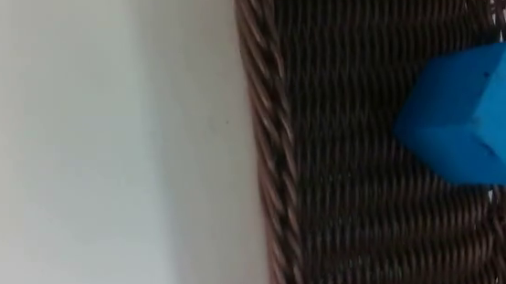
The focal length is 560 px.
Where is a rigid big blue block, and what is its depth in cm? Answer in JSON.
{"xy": [452, 119], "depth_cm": 25.9}
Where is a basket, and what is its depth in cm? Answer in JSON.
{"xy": [387, 255], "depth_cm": 30.5}
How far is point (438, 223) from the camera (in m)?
0.313
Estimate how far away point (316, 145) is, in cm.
29.0
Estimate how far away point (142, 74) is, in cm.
27.1
